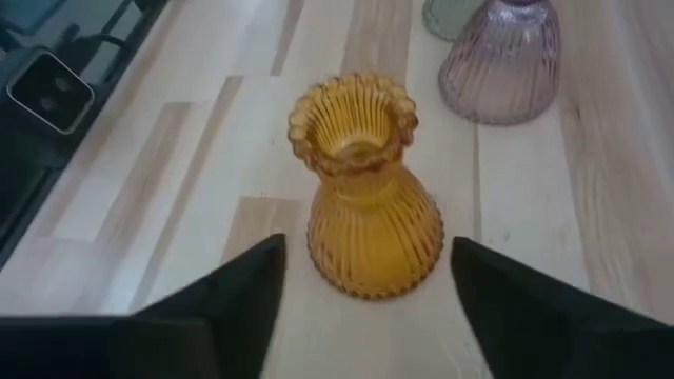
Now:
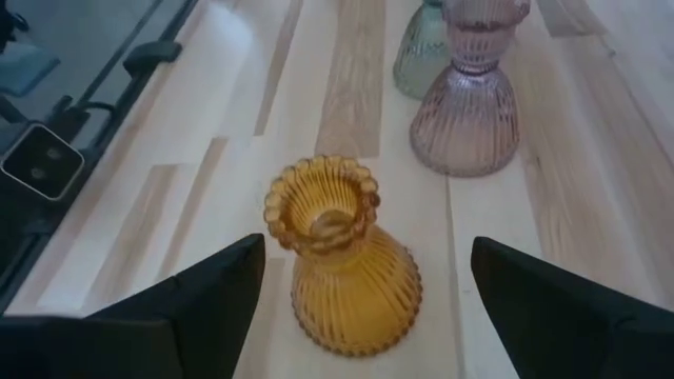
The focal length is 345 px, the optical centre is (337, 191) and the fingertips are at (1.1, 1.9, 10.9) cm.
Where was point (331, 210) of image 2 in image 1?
[358, 140]
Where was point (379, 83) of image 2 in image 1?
[407, 23]
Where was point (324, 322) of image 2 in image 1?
[342, 262]
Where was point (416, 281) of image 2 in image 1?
[439, 227]
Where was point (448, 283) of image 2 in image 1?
[471, 232]
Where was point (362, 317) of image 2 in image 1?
[383, 259]
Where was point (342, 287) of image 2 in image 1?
[364, 225]
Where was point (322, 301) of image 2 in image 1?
[342, 239]
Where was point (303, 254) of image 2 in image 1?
[331, 173]
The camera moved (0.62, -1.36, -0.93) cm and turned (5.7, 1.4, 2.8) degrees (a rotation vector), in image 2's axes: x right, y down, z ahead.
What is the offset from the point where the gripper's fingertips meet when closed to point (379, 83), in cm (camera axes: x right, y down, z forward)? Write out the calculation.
In image 1: (407, 23)
Lens distortion: small
Corrected for the turn = (407, 23) rotated by (-5.7, -1.4, -2.8) degrees = (388, 61)
Shift in y = 61 - 83 = -22 px
Pixels from centre = 61 - 191 = -130 px
Depth = (focal length · move down - pixels from centre · move ahead) / shift = (345 · (-1.36) - (-130) · (-0.93)) / (-22) = (-469.2 - 120.9) / (-22) = -590.1 / (-22) = 26.8 cm
Right of the camera = (x - centre x) · depth / focal length = (379 - 337) · 26.8 / 345 = 3.3 cm
Down from the camera = (y - centre y) · depth / focal length = (83 - 191) · 26.8 / 345 = -8.4 cm
From the fingertips = (right, down, depth) - fingertips = (3.3, -8.4, 26.8) - (1.1, 1.9, 10.9) = (2.2, -10.3, 15.9) cm
If I closed now, would that point be between the fingertips? no
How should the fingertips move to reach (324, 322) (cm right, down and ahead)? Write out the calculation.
In image 1: (342, 262)
Lens distortion: small
Corrected for the turn = (342, 262) rotated by (-5.7, -1.4, -2.8) degrees = (338, 298)
Shift in y = 298 - 322 = -24 px
Pixels from centre = 298 - 191 = 107 px
Depth = (focal length · move down - pixels from centre · move ahead) / shift = (345 · (-1.36) - 107 · (-0.93)) / (-24) = (-469.2 - (-99.51)) / (-24) = -369.69 / (-24) = 15.4 cm
Right of the camera = (x - centre x) · depth / focal length = (324 - 337) · 15.4 / 345 = -0.6 cm
Down from the camera = (y - centre y) · depth / focal length = (322 - 191) · 15.4 / 345 = 5.8 cm
From the fingertips = (right, down, depth) - fingertips = (-0.6, 5.8, 15.4) - (1.1, 1.9, 10.9) = (-1.7, 3.9, 4.5) cm
If I closed now, would that point be between the fingertips? no
